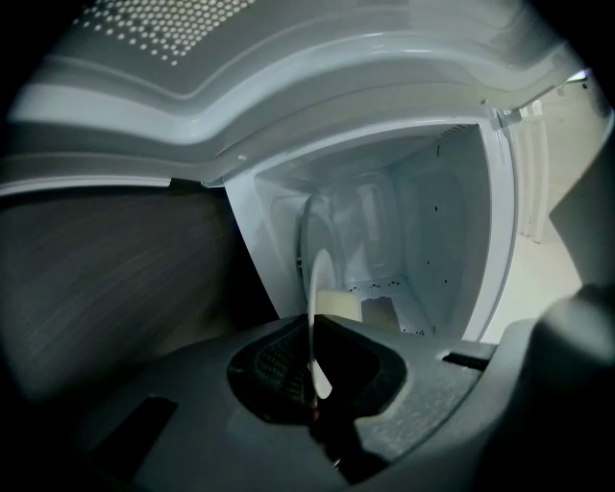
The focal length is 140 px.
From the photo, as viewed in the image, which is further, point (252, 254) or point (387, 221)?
point (387, 221)

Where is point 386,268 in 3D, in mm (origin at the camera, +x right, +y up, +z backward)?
(214, -68, -367)

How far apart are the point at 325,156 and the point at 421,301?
31.7cm

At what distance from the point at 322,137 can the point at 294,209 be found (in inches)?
4.10

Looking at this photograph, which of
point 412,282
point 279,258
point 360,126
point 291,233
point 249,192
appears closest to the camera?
point 360,126

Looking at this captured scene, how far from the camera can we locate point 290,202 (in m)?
0.169

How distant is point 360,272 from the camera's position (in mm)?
395

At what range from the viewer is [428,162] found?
0.139 m

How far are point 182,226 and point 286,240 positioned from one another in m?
0.092

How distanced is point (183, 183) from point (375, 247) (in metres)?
0.394

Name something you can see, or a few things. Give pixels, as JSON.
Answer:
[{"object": "plate", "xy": [319, 280]}]

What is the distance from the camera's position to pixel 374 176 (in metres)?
0.297

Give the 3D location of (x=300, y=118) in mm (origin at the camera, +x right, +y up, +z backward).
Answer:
(-4, 63, -60)

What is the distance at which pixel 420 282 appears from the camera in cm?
25.4

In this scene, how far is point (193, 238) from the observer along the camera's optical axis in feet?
0.306

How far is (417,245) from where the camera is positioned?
0.256 m

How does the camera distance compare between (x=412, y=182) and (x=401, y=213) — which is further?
(x=401, y=213)

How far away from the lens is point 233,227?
0.133m
